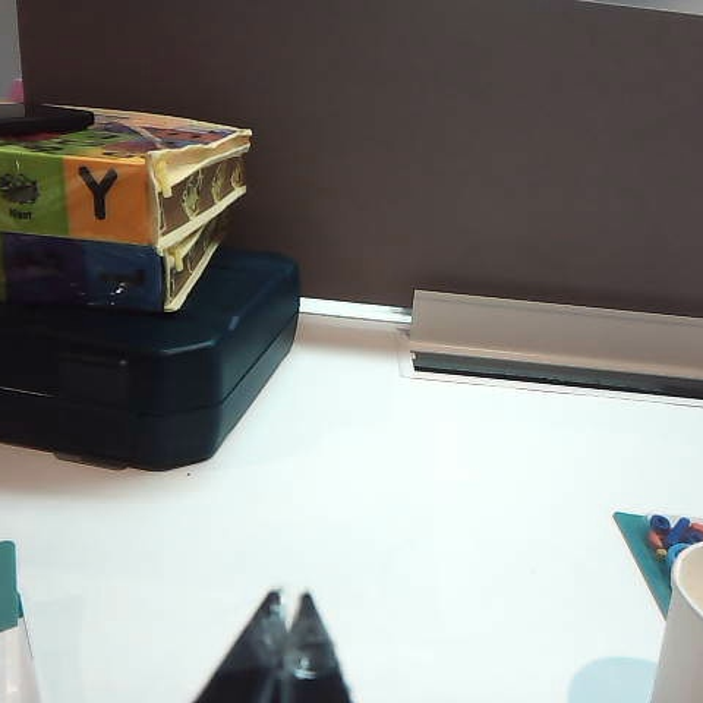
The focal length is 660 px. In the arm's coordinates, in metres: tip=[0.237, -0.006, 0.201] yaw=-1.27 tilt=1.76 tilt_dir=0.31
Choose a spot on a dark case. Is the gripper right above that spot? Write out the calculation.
Dark case: pixel (97, 387)
Spot straight below the gripper: below the picture
Error right in the picture: about -0.149 m
Error up in the picture: about 0.317 m
Picture right, in the arm's axes = (cos(yaw), sin(yaw)) = (cos(-1.27), sin(-1.27)) = (0.296, -0.955)
Picture up, in the arm's axes = (-sin(yaw), cos(yaw)) = (0.955, 0.296)
Move = error right * picture right + error up * picture up = -0.149 * (0.296, -0.955) + 0.317 * (0.955, 0.296) = (0.259, 0.236) m
Target = tip + move = (0.237, -0.006) + (0.259, 0.236) = (0.496, 0.230) m
Distance to move = sqrt(0.259^2 + 0.236^2) = 0.350 m
Lined up (within 0.02 m)? 0.350 >= 0.02, so no
